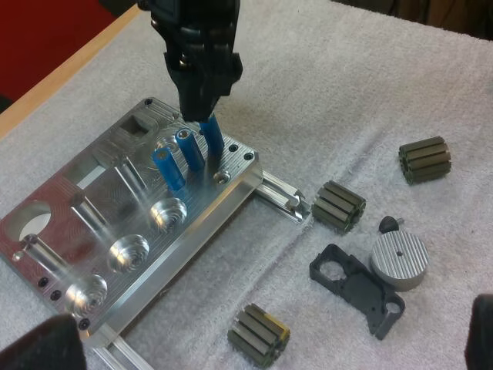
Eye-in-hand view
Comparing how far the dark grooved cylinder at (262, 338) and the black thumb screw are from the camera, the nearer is the dark grooved cylinder.
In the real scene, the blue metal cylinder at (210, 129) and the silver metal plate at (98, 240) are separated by 6in, point to point.
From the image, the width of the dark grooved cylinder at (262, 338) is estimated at 2in.
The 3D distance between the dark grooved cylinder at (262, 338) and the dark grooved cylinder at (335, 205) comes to 6in.
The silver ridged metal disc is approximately 2in in width.
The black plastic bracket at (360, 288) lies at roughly 17in from the camera.
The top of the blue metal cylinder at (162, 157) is 4in above the table.
